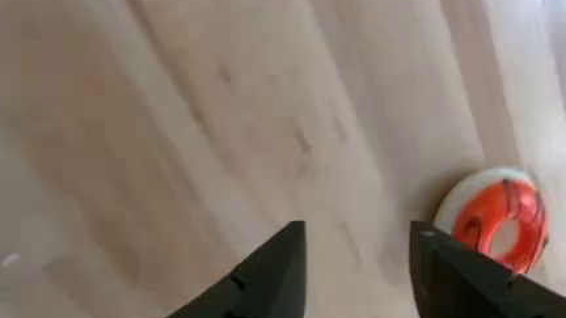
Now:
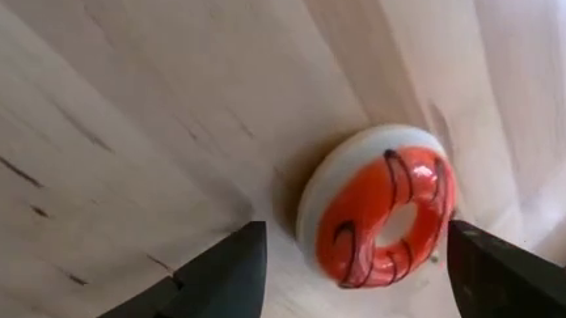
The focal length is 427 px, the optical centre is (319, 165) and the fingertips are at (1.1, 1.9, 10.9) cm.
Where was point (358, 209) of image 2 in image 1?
[485, 213]
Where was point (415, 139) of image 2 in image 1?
[522, 177]
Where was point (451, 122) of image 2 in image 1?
[542, 186]
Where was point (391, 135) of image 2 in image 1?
[505, 171]
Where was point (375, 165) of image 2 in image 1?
[496, 186]
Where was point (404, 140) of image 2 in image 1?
[514, 175]
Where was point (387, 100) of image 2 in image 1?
[501, 153]
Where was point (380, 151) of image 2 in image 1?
[499, 178]
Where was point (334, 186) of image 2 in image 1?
[467, 195]
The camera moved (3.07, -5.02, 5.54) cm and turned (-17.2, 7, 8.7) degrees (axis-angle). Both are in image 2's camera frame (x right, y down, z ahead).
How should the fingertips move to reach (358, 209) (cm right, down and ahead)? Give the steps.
Same point in image 1: (485, 213)
Lens distortion: small
With the camera's turn undone = (485, 213) rotated by (17.2, -7, -8.7) degrees = (425, 63)
Disparity in y = 63 - 209 = -146 px
Pixels from centre = 63 - 165 = -102 px
Depth = (focal length * move down - pixels from centre * move ahead) / disparity = (427 * (-5.02) - (-102) * 5.54) / (-146) = (-2143.54 - (-565.08)) / (-146) = -1578.46 / (-146) = 10.8 cm
Right of the camera = (x - centre x) * depth / focal length = (358 - 319) * 10.8 / 427 = 1.0 cm
Down from the camera = (y - centre y) * depth / focal length = (209 - 165) * 10.8 / 427 = 1.1 cm
Offset = (right, down, depth) - fingertips = (1.0, 1.1, 10.8) - (1.1, 1.9, 10.9) = (-0.1, -0.8, -0.1) cm
Is that point where the fingertips would close? yes
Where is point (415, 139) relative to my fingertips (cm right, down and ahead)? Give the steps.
Same point in image 1: (522, 177)
Lens distortion: small
With the camera's turn undone = (522, 177) rotated by (17.2, -7, -8.7) degrees = (459, 21)
Disparity in y = 21 - 139 = -118 px
Pixels from centre = 21 - 165 = -144 px
Depth = (focal length * move down - pixels from centre * move ahead) / disparity = (427 * (-5.02) - (-144) * 5.54) / (-118) = (-2143.54 - (-797.76)) / (-118) = -1345.78 / (-118) = 11.4 cm
Right of the camera = (x - centre x) * depth / focal length = (415 - 319) * 11.4 / 427 = 2.6 cm
Down from the camera = (y - centre y) * depth / focal length = (139 - 165) * 11.4 / 427 = -0.7 cm
Offset = (right, down, depth) - fingertips = (2.6, -0.7, 11.4) - (1.1, 1.9, 10.9) = (1.5, -2.6, 0.5) cm
Is that point where the fingertips would close? no
